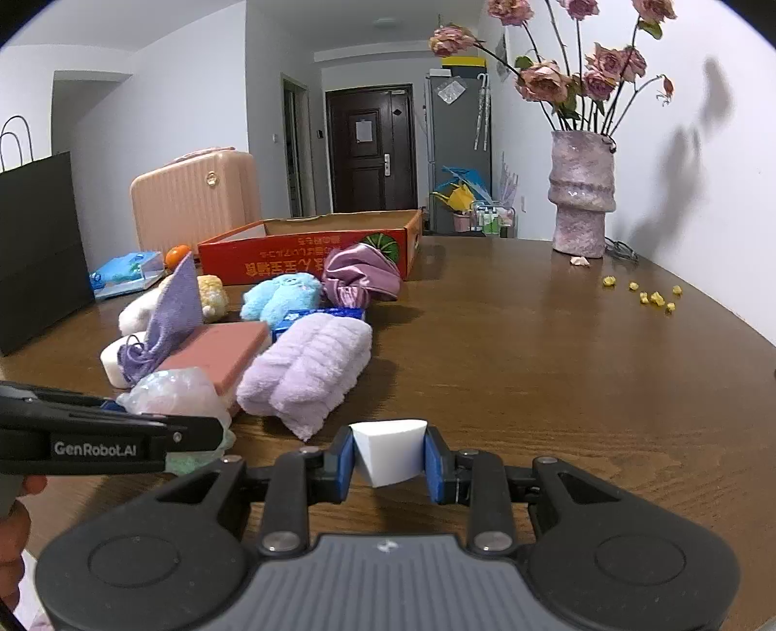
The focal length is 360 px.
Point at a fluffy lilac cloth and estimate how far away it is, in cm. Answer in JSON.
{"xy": [305, 375], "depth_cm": 20.4}
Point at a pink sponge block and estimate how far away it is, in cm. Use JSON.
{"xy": [224, 349], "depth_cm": 25.3}
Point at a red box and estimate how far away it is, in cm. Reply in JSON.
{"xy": [254, 253], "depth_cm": 48.3}
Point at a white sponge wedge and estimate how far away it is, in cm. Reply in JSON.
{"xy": [389, 445], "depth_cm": 12.4}
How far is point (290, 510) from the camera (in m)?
0.07
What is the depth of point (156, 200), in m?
0.65
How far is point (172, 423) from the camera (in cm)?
13.0
